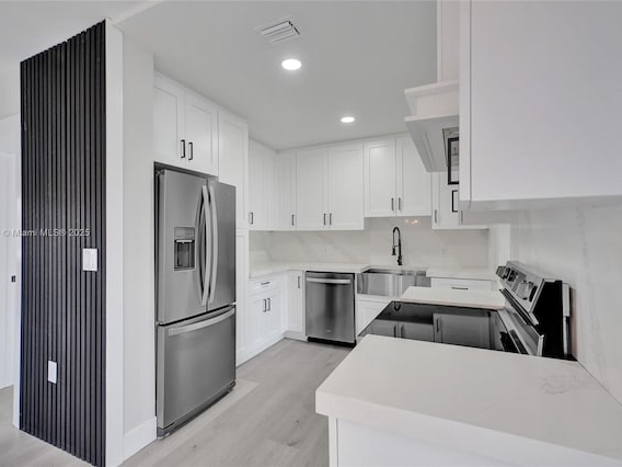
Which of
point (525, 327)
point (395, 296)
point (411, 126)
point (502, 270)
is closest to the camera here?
point (411, 126)

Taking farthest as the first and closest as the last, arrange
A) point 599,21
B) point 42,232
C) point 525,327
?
point 42,232
point 525,327
point 599,21

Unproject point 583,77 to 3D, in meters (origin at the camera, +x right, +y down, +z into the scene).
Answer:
(0.52, -0.30, 0.66)

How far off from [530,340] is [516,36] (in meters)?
0.97

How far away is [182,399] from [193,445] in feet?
0.97

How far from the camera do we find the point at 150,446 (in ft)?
6.40

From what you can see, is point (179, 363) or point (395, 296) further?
point (395, 296)

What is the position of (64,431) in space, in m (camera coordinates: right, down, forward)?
(-1.45, 1.16, 1.89)

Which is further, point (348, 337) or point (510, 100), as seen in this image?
point (348, 337)

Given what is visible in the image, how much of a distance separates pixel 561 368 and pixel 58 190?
255 cm

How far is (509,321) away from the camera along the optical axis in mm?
1465

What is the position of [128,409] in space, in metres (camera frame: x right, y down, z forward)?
(-1.05, 1.01, 1.86)

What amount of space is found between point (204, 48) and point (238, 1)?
0.49m

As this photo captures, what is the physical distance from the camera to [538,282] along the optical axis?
110 centimetres

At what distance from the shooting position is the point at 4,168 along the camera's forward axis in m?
2.78

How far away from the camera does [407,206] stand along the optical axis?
3.71m

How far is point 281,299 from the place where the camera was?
3.96m

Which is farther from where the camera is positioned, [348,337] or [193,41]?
[348,337]

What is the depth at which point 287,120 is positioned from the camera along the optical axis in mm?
3261

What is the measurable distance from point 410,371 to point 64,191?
6.96ft

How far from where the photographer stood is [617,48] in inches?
25.4

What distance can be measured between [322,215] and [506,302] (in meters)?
2.63

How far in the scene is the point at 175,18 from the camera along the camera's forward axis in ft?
5.68
